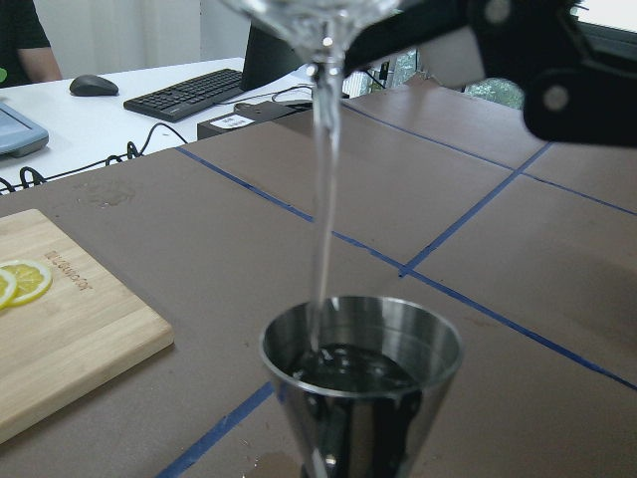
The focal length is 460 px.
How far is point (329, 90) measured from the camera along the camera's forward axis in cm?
11.2

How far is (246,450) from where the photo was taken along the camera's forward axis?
12.15 inches

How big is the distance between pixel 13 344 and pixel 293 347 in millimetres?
301

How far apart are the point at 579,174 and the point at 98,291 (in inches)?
31.25

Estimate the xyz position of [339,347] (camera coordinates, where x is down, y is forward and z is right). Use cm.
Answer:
(3.1, 13.5, 0.6)

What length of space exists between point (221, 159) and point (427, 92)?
682mm

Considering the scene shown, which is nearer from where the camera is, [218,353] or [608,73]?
[608,73]

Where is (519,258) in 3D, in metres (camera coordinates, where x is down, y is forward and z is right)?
(0.020, 0.557, 0.241)

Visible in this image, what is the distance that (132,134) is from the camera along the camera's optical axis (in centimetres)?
95.7

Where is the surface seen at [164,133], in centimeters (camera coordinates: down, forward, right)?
(-22.8, 98.0, -32.7)

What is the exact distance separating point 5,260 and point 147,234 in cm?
13.3

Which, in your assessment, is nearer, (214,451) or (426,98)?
(214,451)

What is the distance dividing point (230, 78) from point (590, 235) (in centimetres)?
104.5

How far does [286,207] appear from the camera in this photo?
0.59m

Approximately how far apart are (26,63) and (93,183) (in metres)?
0.91

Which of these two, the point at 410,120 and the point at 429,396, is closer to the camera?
the point at 429,396

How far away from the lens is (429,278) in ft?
1.64

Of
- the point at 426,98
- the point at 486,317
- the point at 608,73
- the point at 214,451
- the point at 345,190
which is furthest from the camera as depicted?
the point at 426,98

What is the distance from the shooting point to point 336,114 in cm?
12.5

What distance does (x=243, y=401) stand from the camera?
34.0 centimetres

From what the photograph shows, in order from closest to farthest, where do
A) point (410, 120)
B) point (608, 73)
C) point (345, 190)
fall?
point (608, 73) → point (345, 190) → point (410, 120)

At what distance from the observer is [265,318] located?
0.42 m

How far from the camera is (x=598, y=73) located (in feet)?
0.29
